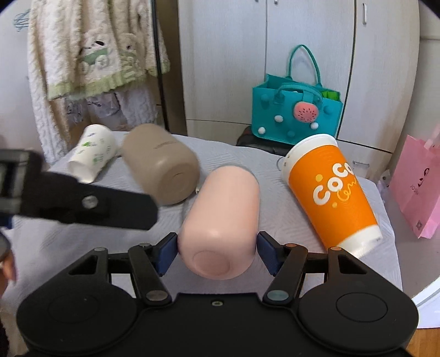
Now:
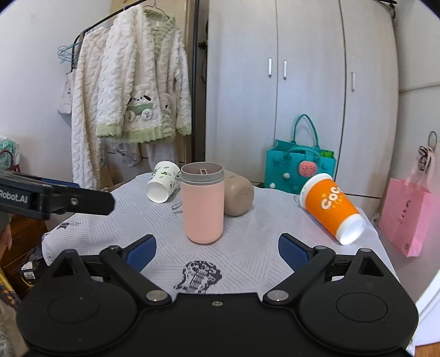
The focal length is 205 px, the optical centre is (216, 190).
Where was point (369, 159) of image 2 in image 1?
[382, 107]
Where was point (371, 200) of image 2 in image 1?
[380, 153]
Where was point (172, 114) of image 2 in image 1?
[140, 55]
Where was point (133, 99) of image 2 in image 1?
[84, 48]
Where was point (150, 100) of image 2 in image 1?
[104, 45]
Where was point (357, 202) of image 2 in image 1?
[363, 153]
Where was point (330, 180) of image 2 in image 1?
[331, 147]
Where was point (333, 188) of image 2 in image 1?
[336, 166]
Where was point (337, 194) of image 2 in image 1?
[343, 179]
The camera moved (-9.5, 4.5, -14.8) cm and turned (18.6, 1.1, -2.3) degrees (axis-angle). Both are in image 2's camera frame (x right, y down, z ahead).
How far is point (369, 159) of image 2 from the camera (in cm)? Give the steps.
In image 1: (382, 107)
Lens distortion: too large to triangulate
Depth by eye ~ 84.5 cm
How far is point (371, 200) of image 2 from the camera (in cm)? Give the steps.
In image 1: (380, 153)
Lens distortion: too large to triangulate
Depth by eye ~ 91.4 cm
